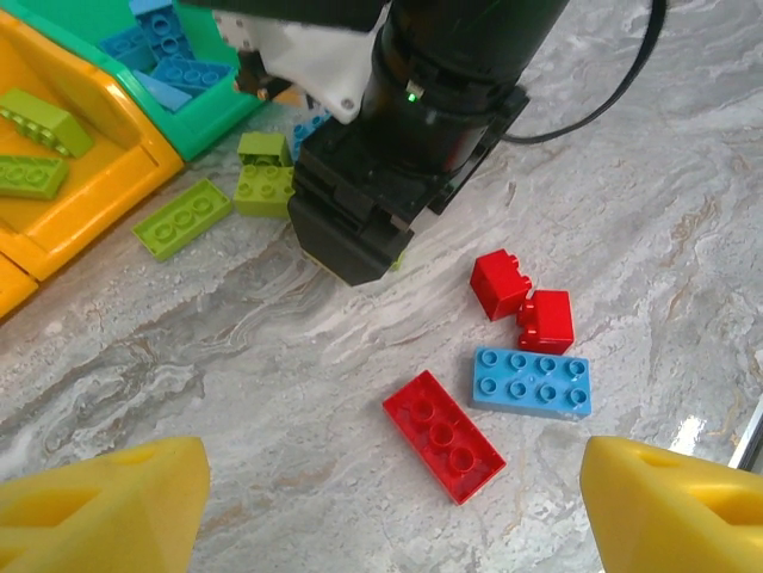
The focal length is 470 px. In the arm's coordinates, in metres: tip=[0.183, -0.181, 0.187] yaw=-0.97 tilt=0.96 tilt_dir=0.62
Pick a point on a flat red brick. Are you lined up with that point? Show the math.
Flat red brick: pixel (444, 436)
Where the gripper would land, going straight down: (406, 517)
Error right in the image ~ 0.021 m
Error up in the image ~ 0.038 m
Image right, in the arm's axes = (cos(yaw), sin(yaw)) = (cos(-0.97), sin(-0.97)) = (0.565, -0.825)
Image up, in the arm's axes = (-sin(yaw), cos(yaw)) = (0.825, 0.565)
Move = error right * image right + error up * image up = 0.021 * (0.565, -0.825) + 0.038 * (0.825, 0.565) = (0.043, 0.004) m
Goal = tip + move = (0.183, -0.181) + (0.043, 0.004) = (0.226, -0.177) m
Length of the move = sqrt(0.043**2 + 0.004**2) = 0.043 m
Lined up (within 0.02 m)? 0.043 >= 0.02, so no
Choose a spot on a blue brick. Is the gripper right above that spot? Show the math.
Blue brick: pixel (531, 382)
Where the gripper would land, going straight down: (406, 517)
Error right in the image ~ 0.070 m
Error up in the image ~ 0.066 m
Image right, in the arm's axes = (cos(yaw), sin(yaw)) = (cos(-0.97), sin(-0.97)) = (0.565, -0.825)
Image up, in the arm's axes = (-sin(yaw), cos(yaw)) = (0.825, 0.565)
Move = error right * image right + error up * image up = 0.070 * (0.565, -0.825) + 0.066 * (0.825, 0.565) = (0.094, -0.020) m
Goal = tip + move = (0.183, -0.181) + (0.094, -0.020) = (0.277, -0.201) m
Length of the move = sqrt(0.094**2 + (-0.020)**2) = 0.096 m
Lined up (within 0.02 m)? 0.096 >= 0.02, so no
